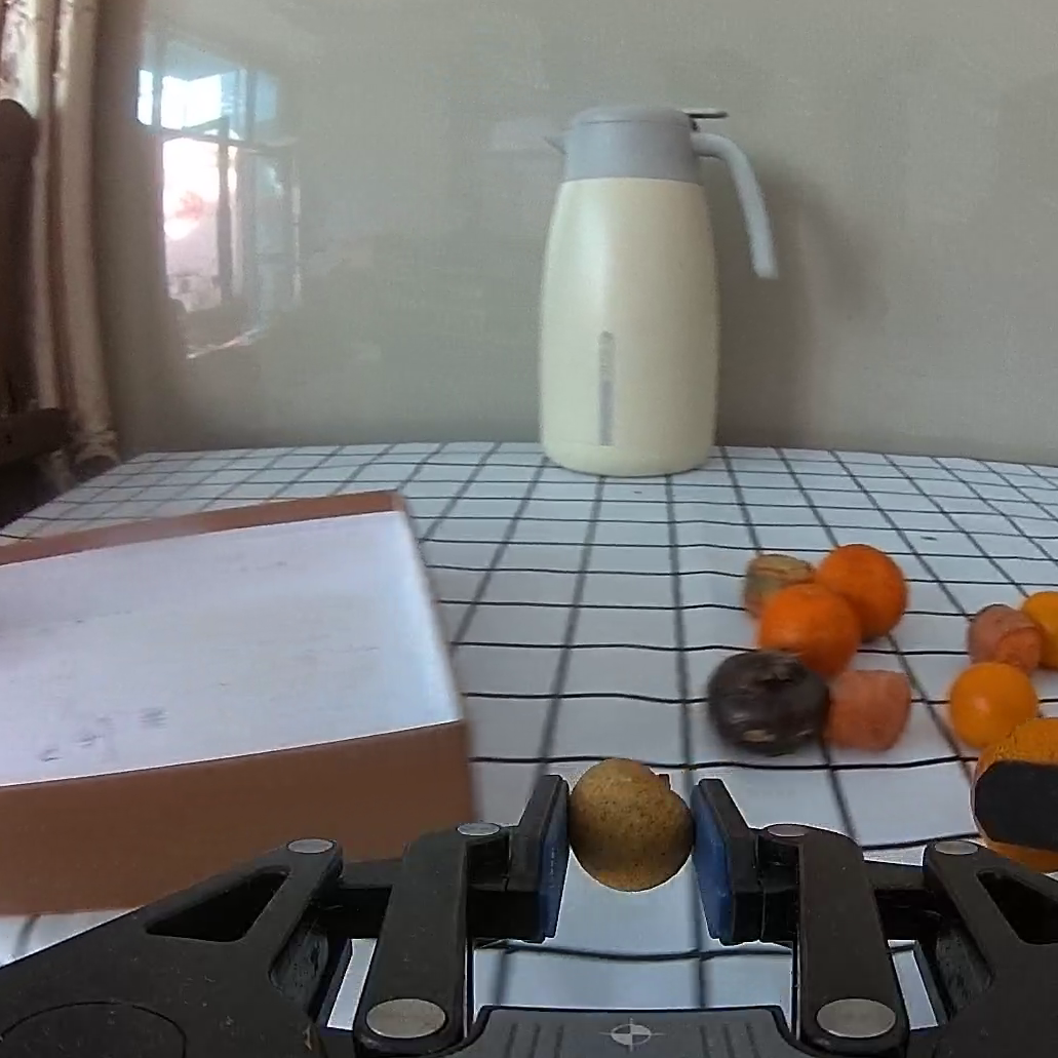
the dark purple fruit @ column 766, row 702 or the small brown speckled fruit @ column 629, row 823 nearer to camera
the small brown speckled fruit
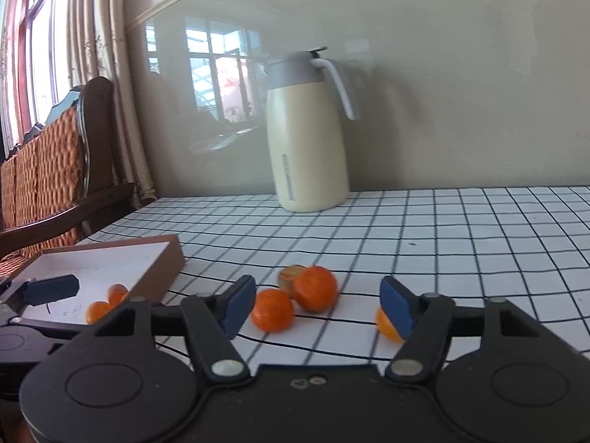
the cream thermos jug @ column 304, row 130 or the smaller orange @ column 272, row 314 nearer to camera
the smaller orange
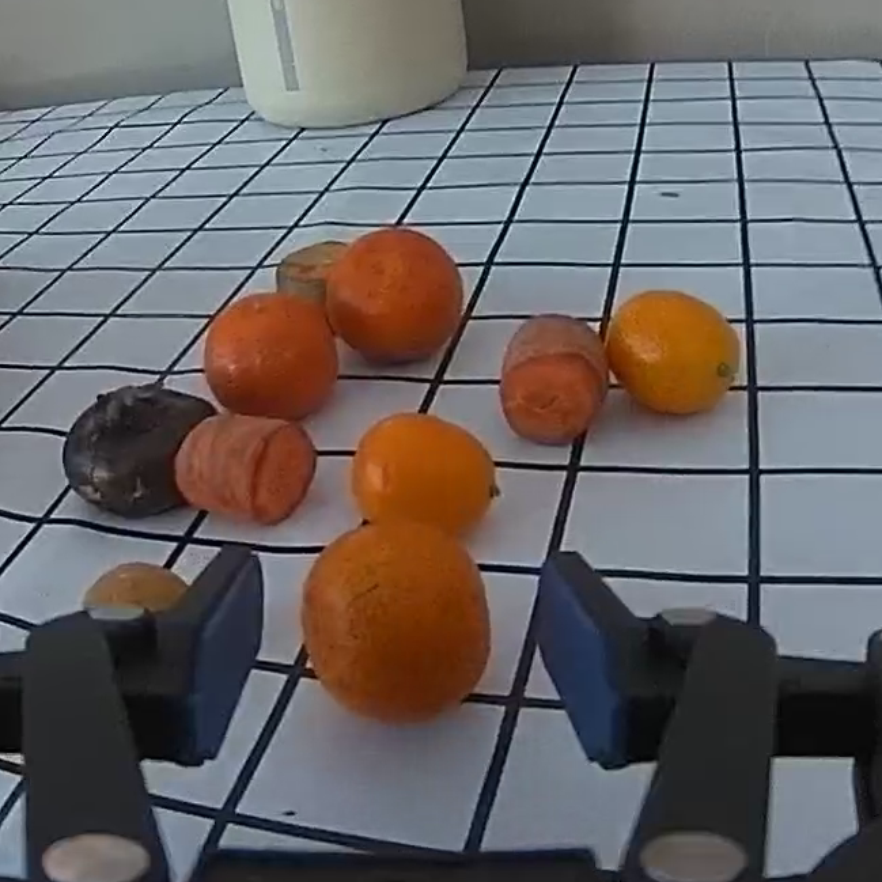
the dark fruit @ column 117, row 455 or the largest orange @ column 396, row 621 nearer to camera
the largest orange
